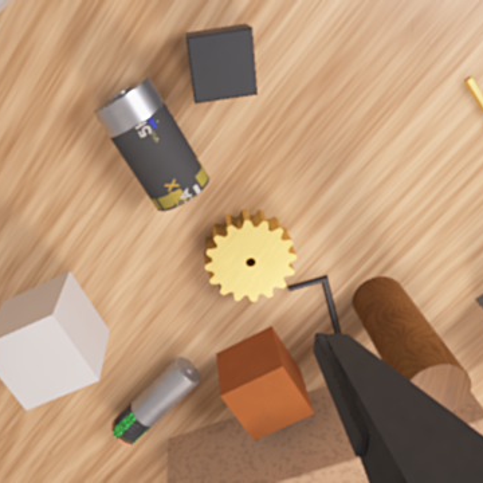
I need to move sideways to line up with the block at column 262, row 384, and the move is 6 centimeters to the right.
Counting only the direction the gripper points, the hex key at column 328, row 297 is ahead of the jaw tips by 19 centimeters.
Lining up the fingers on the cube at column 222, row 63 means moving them 3 centimeters to the right and 4 centimeters up.
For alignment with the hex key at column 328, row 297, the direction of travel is right.
